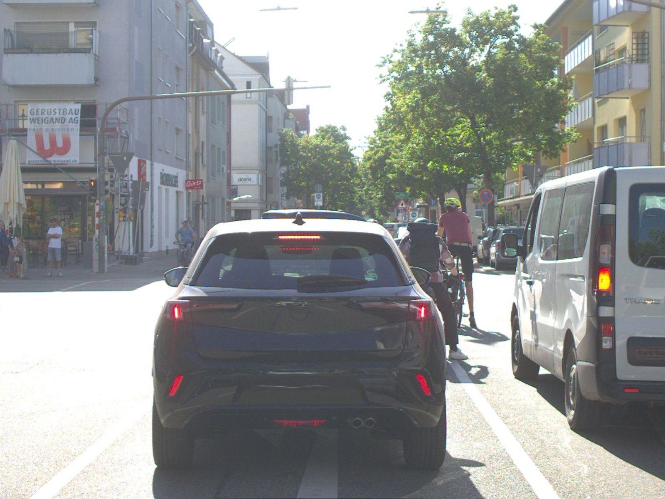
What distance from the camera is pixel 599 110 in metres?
64.8

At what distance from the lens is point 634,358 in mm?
11828

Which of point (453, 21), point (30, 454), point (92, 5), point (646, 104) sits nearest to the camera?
point (30, 454)

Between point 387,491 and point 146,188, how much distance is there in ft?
143

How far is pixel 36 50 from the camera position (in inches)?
1944

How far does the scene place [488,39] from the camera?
59289mm

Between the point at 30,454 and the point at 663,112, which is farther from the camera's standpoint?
the point at 663,112

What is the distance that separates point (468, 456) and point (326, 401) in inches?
63.8

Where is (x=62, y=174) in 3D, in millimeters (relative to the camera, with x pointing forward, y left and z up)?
(50739, 9624, 2682)

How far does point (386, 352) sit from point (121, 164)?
43.3 metres

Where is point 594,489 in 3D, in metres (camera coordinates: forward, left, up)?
(8.28, -1.51, -1.38)

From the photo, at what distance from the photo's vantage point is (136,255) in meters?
50.7

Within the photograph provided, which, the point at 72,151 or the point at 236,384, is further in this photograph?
the point at 72,151

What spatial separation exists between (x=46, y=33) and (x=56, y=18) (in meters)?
0.71

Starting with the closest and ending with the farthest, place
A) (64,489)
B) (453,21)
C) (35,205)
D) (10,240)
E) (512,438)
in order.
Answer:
1. (64,489)
2. (512,438)
3. (10,240)
4. (35,205)
5. (453,21)

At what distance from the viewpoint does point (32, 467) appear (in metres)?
8.91

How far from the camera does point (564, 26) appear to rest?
75.8 metres

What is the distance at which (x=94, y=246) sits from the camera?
50.9 m

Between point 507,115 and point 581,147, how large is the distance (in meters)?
14.2

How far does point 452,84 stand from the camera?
189 feet

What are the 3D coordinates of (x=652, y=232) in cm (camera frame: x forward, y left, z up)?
(979, -219, 11)

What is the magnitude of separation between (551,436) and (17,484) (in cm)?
400

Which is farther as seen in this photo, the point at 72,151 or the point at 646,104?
the point at 646,104
